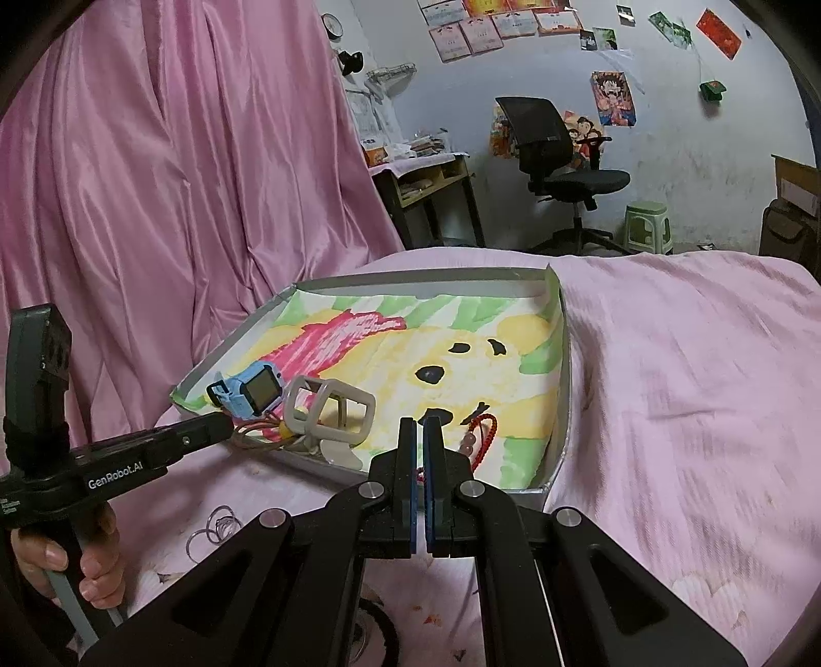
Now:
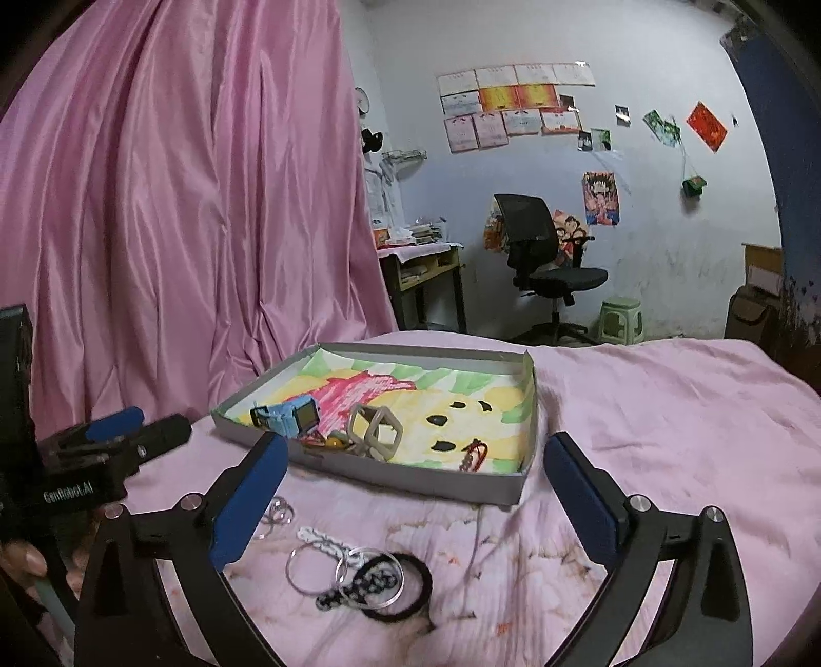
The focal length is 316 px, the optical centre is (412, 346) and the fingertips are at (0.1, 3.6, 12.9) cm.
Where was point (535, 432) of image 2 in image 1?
[568, 390]
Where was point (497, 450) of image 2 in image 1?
[512, 422]
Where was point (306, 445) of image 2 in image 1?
[247, 437]
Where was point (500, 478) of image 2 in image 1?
[511, 497]
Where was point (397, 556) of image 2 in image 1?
[362, 608]
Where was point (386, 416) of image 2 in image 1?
[336, 391]
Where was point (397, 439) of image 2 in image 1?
[369, 414]
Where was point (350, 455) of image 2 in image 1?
[294, 452]
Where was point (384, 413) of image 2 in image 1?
[331, 387]
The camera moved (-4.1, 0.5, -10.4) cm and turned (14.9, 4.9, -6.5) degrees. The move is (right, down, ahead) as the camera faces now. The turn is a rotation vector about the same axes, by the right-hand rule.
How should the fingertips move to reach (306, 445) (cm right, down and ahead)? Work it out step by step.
Match in image 1: (247, 437)
Lens distortion: too large to triangulate
Depth by eye ≈ 26.1 cm
Right of the camera ≈ -9.5 cm
Down from the camera ≈ 8.9 cm
From the fingertips = (right, down, depth) − fingertips = (-9.5, 8.9, 26.1) − (0.1, 3.6, 12.9) = (-9.6, 5.3, 13.2) cm
Between the fingers? no
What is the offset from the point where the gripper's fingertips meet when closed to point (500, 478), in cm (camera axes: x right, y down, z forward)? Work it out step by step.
Match in image 1: (511, 497)
Lens distortion: large, but it mostly cancels out here
Corrected for the turn = (511, 497) rotated by (-14.9, -4.9, 6.5) degrees = (472, 621)
Parallax in y = 621 − 478 = 143 px
Pixels from centre = 621 − 346 = 275 px
Depth = (focal length × move down − pixels from centre × move ahead) / parallax = (316 × 0.5 − 275 × (-10.4)) / 143 = (158 − (-2860)) / 143 = 3018 / 143 = 21.1 cm
Right of the camera ≈ 6.4 cm
Down from the camera ≈ 9.7 cm
From the fingertips = (right, down, depth) − fingertips = (6.4, 9.7, 21.1) − (0.1, 3.6, 12.9) = (6.3, 6.1, 8.2) cm
Between the fingers? no
